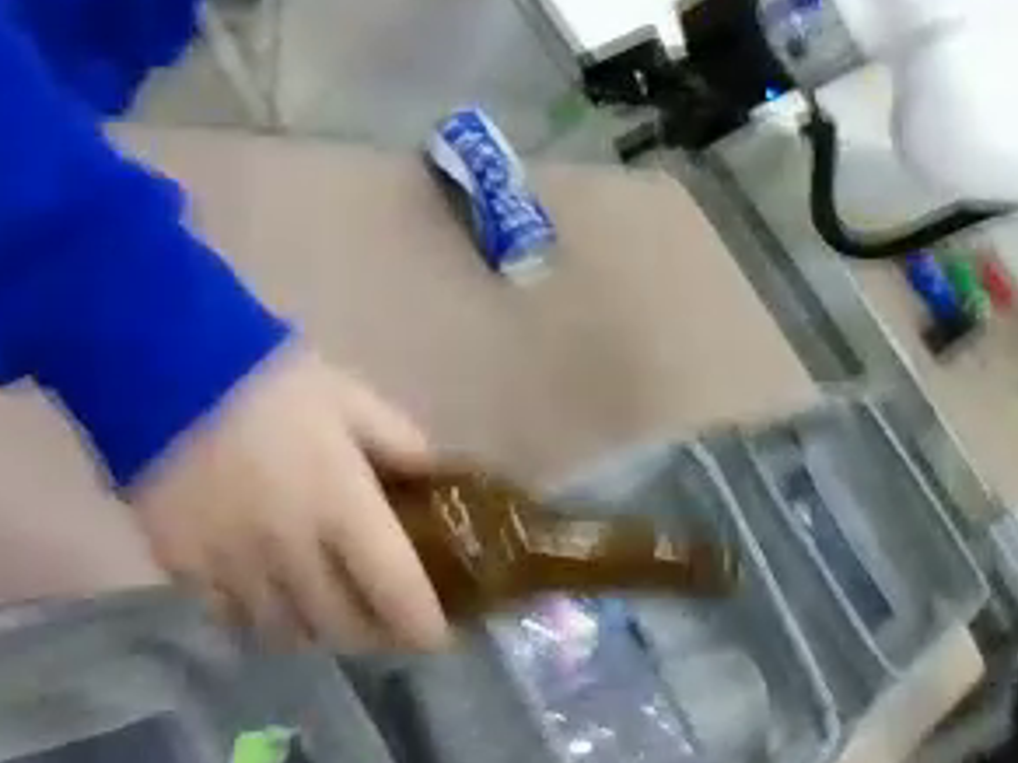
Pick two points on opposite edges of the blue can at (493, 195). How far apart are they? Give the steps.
True size ≈ 13.9 cm
Opposite edges: (448, 116), (536, 271)
Apparent size = sqrt((536 - 448)^2 + (271 - 116)^2) = 178 px
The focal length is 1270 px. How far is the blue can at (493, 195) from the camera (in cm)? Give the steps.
Distance from the camera = focal length * true size / apparent size = 1270 * 13.9 / 178 = 99.2 cm
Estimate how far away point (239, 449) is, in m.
0.41
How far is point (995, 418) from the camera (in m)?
2.27
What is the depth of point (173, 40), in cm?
84.4
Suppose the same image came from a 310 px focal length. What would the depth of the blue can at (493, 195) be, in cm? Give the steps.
Distance from the camera = focal length * true size / apparent size = 310 * 13.9 / 178 = 24.2 cm
